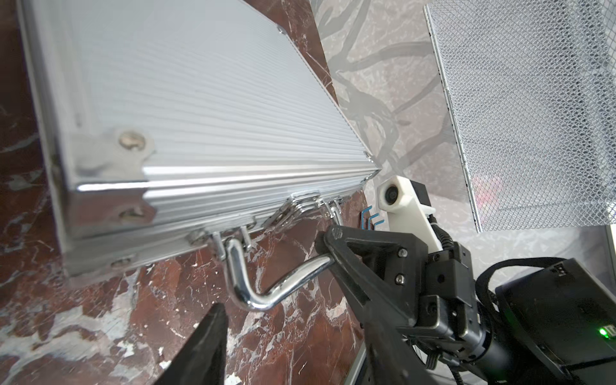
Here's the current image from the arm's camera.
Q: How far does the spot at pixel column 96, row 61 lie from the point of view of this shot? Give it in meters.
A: roughly 0.069 m
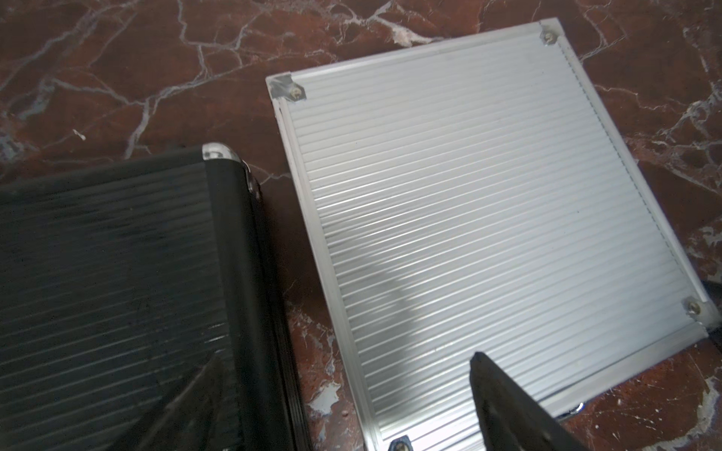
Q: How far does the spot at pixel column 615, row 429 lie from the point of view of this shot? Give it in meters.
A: roughly 0.181 m
